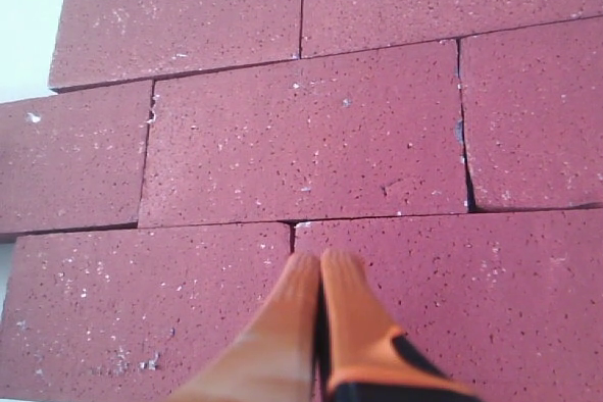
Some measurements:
Prompt: How far left or right, up or down, and forward or back must the fingertips move to reach the brick near 526,304?
A. 11.4 centimeters to the left, 10.4 centimeters up, 13.1 centimeters forward
B. 11.4 centimeters to the left, 10.4 centimeters down, 13.1 centimeters forward
C. 11.4 centimeters to the right, 10.4 centimeters down, 13.1 centimeters forward
D. 11.4 centimeters to the right, 10.4 centimeters up, 13.1 centimeters forward
Response: C. 11.4 centimeters to the right, 10.4 centimeters down, 13.1 centimeters forward

